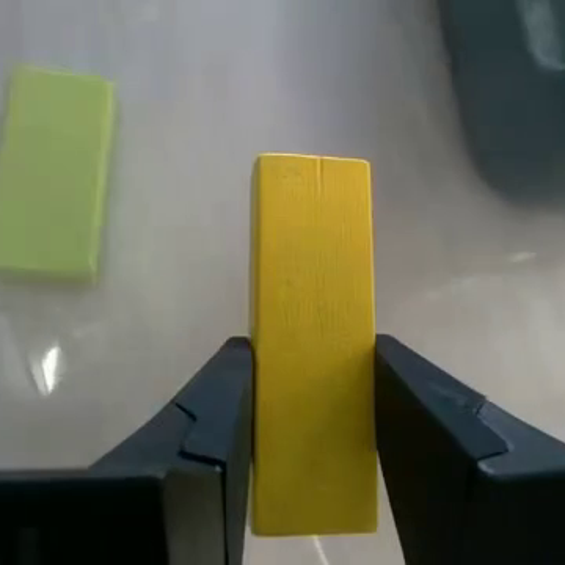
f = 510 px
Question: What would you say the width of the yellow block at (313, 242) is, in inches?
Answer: approx. 0.9 in

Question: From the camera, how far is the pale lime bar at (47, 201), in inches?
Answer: approx. 5.8 in

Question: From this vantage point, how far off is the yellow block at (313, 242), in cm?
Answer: approx. 10.4 cm

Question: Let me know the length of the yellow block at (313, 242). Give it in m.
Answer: approx. 0.074 m

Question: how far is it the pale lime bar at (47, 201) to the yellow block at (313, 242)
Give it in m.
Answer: approx. 0.086 m

